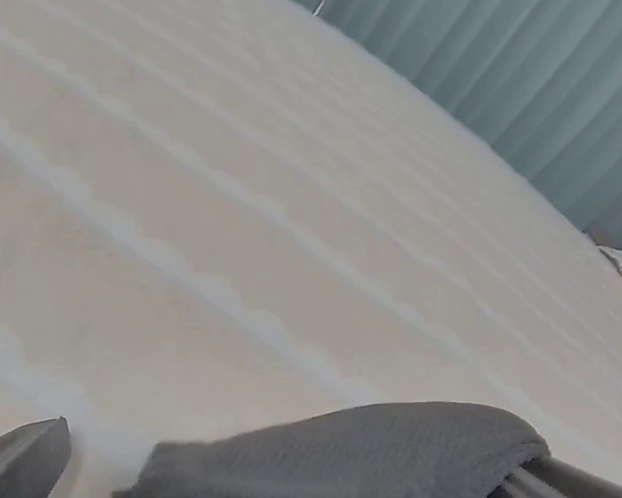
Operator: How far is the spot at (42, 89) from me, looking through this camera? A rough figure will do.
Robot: About 7 in
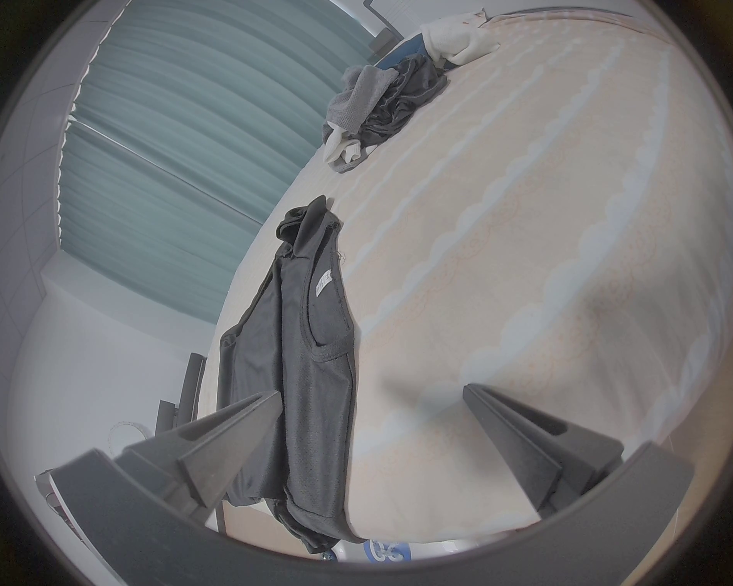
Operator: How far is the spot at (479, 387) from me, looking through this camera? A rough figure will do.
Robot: About 3 in
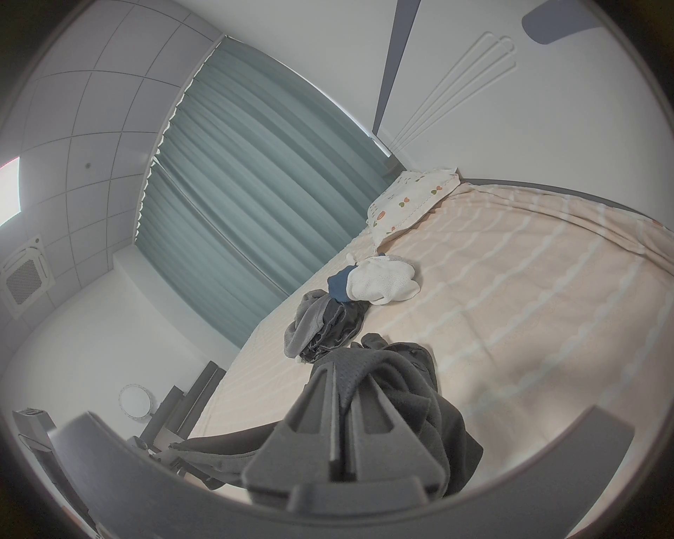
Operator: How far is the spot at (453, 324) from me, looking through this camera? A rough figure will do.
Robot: About 10 in
